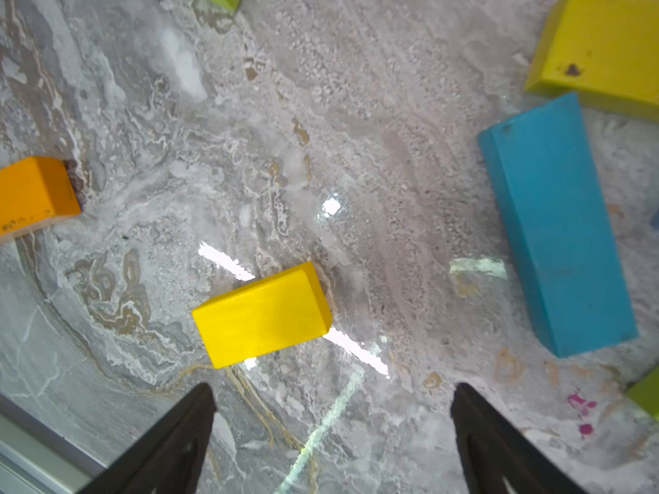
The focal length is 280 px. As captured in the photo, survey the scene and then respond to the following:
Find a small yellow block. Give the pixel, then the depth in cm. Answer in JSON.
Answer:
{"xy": [262, 315], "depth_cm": 12.7}

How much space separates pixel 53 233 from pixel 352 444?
19.7 centimetres

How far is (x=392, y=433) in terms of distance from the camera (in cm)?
14.4

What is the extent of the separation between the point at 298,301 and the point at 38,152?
0.160 m

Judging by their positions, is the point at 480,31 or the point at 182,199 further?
the point at 182,199

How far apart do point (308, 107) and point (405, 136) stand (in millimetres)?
44

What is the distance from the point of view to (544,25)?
0.343 feet

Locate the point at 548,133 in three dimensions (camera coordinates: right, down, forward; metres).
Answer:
(0.077, -0.037, 0.097)

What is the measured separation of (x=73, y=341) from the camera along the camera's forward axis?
166mm

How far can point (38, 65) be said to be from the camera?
13.9 cm

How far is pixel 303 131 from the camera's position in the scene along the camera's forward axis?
0.125 meters

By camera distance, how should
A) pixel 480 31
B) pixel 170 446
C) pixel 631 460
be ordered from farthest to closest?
pixel 631 460 → pixel 480 31 → pixel 170 446

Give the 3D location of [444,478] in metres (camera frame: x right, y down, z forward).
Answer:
(0.059, 0.111, 0.144)

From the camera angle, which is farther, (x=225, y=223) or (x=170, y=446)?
(x=225, y=223)

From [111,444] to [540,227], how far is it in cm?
25.7

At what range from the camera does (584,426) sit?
0.129 meters

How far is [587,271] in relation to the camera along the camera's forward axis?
103 millimetres

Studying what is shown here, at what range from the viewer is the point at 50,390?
175 mm
